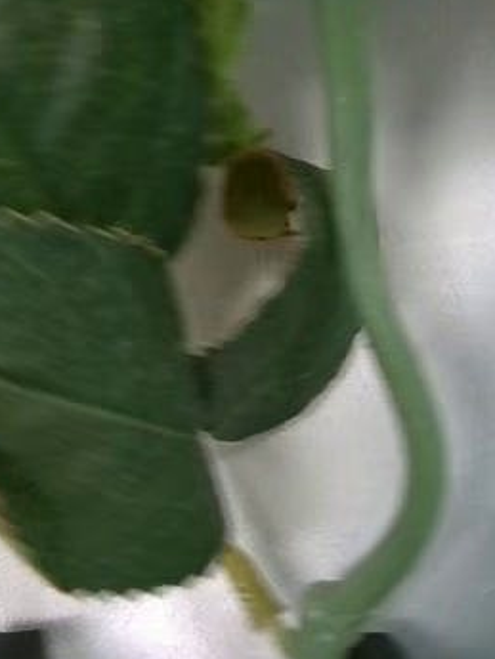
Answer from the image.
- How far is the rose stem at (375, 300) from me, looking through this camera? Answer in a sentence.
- The camera depth at the rose stem at (375, 300) is 9.9cm.
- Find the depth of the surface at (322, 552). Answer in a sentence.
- In this image, the depth of the surface at (322, 552) is roughly 10.7cm.
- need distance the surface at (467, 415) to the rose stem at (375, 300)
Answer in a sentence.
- The straight-line distance between the surface at (467, 415) and the rose stem at (375, 300) is 2.2cm.
